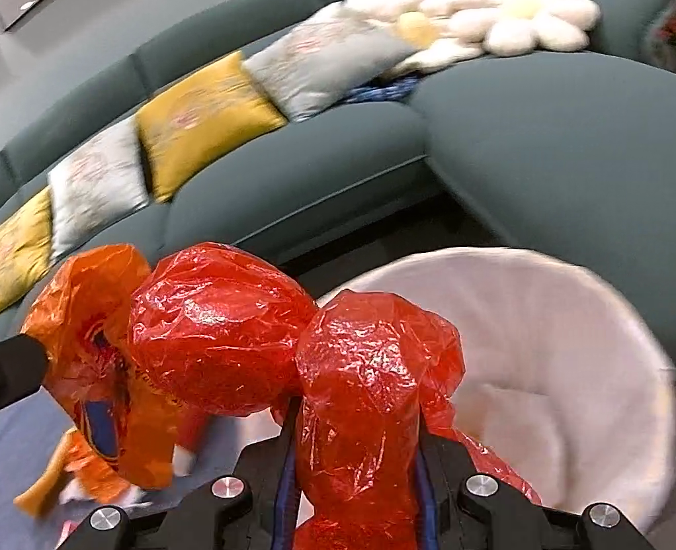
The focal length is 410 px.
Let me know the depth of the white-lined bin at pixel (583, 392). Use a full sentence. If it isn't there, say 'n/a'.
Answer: The white-lined bin at pixel (583, 392) is at a depth of 25.2 cm.
